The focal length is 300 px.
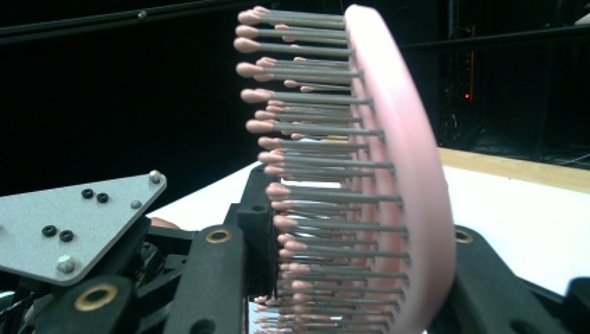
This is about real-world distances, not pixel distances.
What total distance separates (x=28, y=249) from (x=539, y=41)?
1146 mm

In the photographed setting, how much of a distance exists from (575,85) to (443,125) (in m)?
0.56

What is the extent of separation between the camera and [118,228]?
0.453ft

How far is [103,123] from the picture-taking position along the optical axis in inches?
37.99

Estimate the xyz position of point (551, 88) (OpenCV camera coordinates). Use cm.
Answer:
(116.5, -35.6, 135.9)

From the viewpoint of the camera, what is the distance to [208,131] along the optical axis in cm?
120.4

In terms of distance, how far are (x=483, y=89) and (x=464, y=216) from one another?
5.828 feet

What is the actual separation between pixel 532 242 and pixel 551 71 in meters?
1.48

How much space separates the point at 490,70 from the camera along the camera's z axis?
168.2 cm

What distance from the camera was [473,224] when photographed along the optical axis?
0.32 m

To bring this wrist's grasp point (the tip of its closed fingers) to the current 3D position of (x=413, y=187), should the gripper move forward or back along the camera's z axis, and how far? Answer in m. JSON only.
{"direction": "back", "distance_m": 0.059}

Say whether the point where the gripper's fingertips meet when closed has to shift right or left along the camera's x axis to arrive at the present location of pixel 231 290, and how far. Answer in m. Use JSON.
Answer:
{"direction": "left", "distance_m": 0.021}

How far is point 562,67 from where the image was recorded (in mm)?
1333

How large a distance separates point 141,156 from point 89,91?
255 millimetres

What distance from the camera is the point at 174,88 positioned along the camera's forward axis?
42.57 inches

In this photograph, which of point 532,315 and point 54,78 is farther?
point 54,78

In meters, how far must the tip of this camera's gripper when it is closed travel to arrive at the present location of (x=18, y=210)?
0.13

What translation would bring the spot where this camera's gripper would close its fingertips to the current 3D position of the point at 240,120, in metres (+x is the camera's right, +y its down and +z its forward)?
(-0.240, -0.204, 1.176)

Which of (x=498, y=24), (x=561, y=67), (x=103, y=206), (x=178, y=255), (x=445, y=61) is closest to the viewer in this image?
(x=103, y=206)

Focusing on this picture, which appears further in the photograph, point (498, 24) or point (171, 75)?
point (498, 24)

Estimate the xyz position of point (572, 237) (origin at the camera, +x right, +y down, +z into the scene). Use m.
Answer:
(0.263, 0.067, 0.284)

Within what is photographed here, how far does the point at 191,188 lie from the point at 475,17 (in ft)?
5.53

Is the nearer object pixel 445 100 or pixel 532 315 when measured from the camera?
pixel 532 315

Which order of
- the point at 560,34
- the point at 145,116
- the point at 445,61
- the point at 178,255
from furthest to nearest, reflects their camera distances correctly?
1. the point at 445,61
2. the point at 145,116
3. the point at 560,34
4. the point at 178,255

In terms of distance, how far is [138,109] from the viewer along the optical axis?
1.02 meters

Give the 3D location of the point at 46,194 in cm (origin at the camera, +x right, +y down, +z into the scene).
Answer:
(-11.6, 1.3, 14.1)

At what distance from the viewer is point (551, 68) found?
52.27 inches
